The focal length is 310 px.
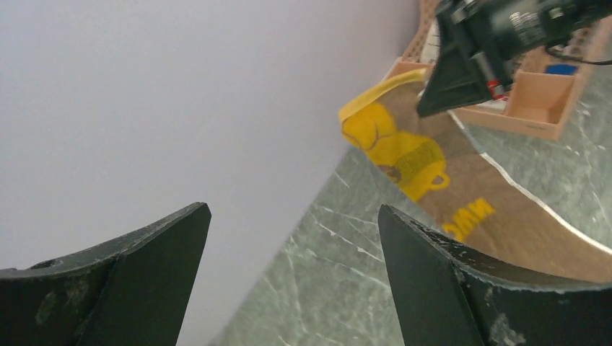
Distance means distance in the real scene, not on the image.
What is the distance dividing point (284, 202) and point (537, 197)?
0.453 meters

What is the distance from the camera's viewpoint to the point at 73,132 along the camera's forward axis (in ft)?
1.257

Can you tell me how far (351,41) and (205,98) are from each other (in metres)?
0.346

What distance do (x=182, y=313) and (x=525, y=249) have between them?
0.503 m

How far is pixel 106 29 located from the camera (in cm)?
37.1

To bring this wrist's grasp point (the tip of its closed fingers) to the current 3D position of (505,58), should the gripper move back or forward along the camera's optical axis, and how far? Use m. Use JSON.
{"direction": "forward", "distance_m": 0.120}

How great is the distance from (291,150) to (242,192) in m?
0.131

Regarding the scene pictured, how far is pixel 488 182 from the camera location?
0.435 metres

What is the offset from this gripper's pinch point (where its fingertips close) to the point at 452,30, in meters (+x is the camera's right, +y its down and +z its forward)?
(0.137, -0.146, 0.125)

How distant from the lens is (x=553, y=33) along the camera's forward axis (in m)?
0.245

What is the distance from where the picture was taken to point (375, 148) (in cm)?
40.0

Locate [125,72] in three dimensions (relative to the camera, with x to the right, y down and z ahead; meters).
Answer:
(-0.232, -0.133, 0.399)

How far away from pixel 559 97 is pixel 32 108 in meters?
0.765

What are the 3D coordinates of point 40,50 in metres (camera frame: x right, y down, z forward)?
(-0.291, -0.138, 0.339)

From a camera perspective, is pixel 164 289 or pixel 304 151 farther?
pixel 304 151

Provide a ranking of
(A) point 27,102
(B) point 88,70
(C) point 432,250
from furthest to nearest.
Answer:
1. (B) point 88,70
2. (A) point 27,102
3. (C) point 432,250

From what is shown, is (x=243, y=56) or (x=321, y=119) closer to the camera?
(x=243, y=56)

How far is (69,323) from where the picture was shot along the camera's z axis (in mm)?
63

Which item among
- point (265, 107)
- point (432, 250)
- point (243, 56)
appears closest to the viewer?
point (432, 250)

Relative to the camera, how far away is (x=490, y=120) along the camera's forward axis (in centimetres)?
58.7

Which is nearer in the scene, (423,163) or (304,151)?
(423,163)

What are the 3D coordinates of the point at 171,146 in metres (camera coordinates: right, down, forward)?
(-0.202, -0.043, 0.470)

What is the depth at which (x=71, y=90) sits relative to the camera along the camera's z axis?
0.368 metres

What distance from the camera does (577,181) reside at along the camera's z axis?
1.591ft

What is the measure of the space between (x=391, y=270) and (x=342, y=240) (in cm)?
51.1

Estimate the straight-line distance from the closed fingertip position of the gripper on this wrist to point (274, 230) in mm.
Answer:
535

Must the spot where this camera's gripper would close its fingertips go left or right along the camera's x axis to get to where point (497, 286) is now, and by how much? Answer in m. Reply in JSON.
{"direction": "right", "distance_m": 0.043}
